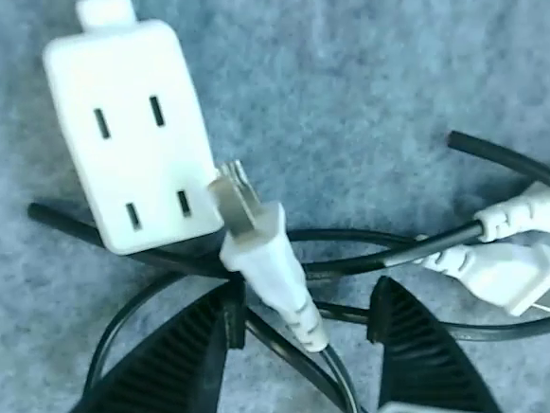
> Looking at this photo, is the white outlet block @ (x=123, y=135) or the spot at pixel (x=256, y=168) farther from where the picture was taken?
spot at pixel (x=256, y=168)
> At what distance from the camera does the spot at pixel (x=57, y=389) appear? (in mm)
134
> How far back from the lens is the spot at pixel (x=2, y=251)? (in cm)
11.8
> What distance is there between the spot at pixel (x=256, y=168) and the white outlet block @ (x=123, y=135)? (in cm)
3.9
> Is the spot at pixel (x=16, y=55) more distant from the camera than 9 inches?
No.
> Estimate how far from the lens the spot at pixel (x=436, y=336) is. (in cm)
9.8
